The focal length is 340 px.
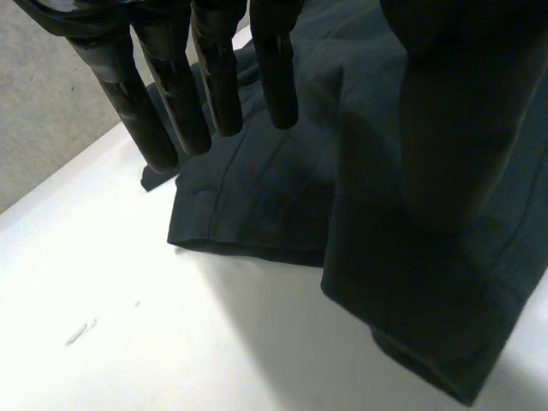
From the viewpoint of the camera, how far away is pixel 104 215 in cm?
36.3

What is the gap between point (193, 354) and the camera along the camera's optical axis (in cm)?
18.3

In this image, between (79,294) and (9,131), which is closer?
(79,294)

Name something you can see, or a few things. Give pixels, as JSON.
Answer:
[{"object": "cloth", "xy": [257, 187]}]

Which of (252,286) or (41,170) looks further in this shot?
(41,170)

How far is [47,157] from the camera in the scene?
67.3cm

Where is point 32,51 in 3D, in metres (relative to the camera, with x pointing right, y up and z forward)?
(-0.440, 0.284, 0.604)

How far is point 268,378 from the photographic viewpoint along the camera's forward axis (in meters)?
0.158

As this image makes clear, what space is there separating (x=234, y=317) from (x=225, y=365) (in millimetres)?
27

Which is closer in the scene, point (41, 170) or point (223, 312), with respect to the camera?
point (223, 312)

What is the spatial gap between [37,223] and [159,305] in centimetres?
36.8

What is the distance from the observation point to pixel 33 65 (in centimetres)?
61.3

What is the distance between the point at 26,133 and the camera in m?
0.643

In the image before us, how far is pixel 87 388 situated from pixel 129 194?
213 mm

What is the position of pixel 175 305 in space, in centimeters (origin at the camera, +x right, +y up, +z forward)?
(-6.3, -6.2, 21.4)

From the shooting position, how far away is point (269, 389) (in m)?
0.153

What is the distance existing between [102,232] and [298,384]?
10.51 inches

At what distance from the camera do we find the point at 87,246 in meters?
0.333
